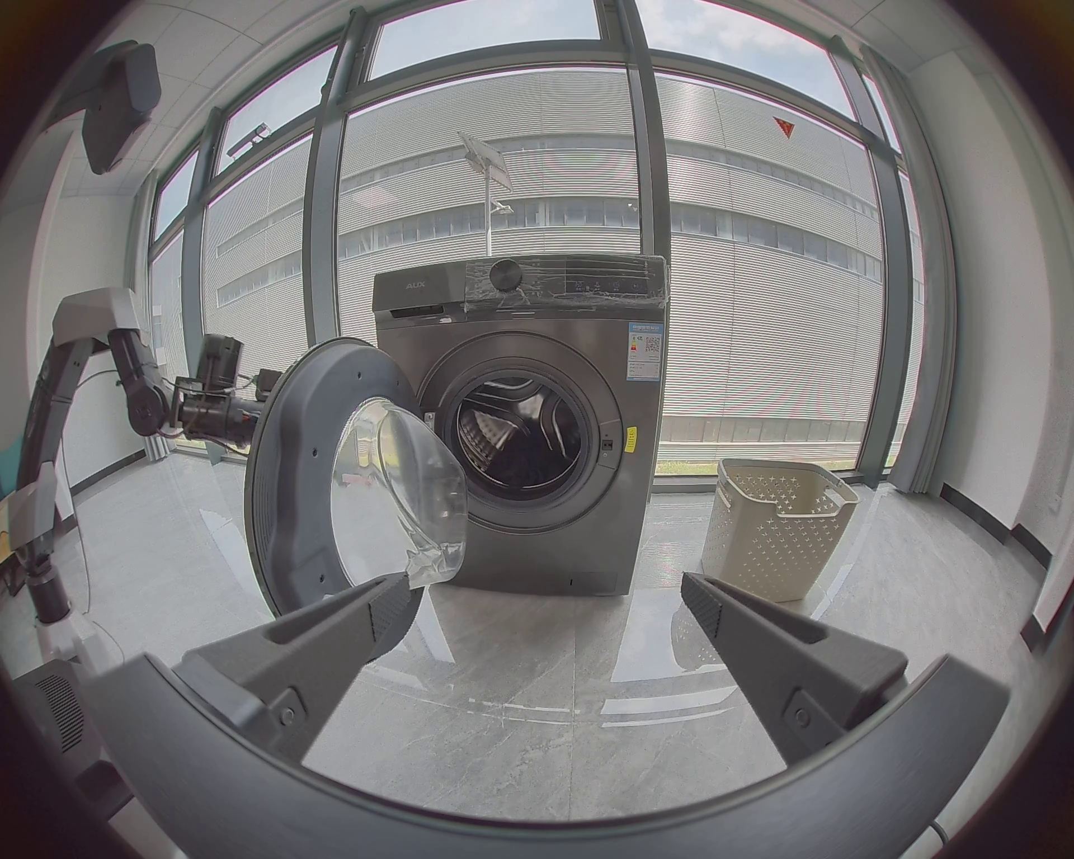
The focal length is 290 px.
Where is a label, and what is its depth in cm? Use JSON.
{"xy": [643, 335], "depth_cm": 50.9}
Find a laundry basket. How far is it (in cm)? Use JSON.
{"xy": [777, 523], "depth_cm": 54.9}
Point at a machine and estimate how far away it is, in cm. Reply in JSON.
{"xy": [531, 362], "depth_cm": 55.2}
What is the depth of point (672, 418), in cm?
120.5
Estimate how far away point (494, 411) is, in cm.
60.4
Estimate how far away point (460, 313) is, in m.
0.522
